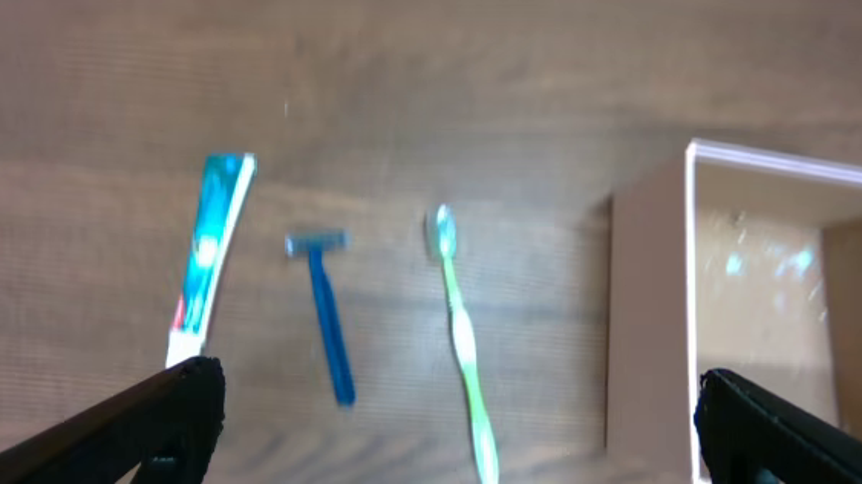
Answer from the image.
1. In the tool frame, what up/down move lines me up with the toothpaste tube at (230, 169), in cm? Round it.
5 down
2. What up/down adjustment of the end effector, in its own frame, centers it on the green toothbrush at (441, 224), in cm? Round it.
9 down
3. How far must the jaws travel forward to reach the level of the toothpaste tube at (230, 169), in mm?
248
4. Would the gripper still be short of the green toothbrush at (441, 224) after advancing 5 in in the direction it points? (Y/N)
Y
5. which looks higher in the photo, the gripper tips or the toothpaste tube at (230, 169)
the toothpaste tube at (230, 169)
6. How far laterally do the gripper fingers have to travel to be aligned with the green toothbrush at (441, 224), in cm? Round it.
1 left
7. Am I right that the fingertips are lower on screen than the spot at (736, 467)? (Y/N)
N
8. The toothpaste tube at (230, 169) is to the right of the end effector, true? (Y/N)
N
